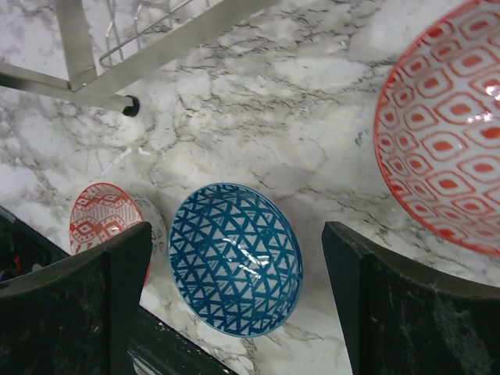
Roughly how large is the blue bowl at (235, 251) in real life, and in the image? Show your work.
True span ≈ 11.5 cm
Opposite edges: (218, 183), (253, 336)
Span in the image = √((253 − 218)² + (336 − 183)²) = 157 px
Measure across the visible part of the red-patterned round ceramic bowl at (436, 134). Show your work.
True span ≈ 10.0 cm
Opposite edges: (437, 22), (437, 233)
Span in the image = 233 − 22 = 211 px
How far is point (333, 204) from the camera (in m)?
0.246
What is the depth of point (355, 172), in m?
0.236
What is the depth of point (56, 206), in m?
0.428
